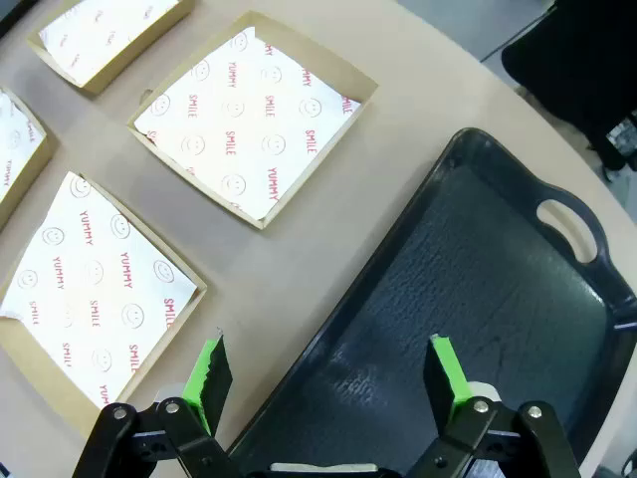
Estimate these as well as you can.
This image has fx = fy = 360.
- Tell me how far into the scene pixel (395, 48) sits, measured from the camera.
- 0.300 m.
- Tell me how far into the scene pixel (483, 173) sits, measured from the camera.
- 0.283 m.
- Tell me how far into the scene pixel (550, 461) sits, measured from the camera.
- 0.061 m.
- Tell me how far into the scene pixel (54, 151) sits, measured from the camera.
- 0.243 m.
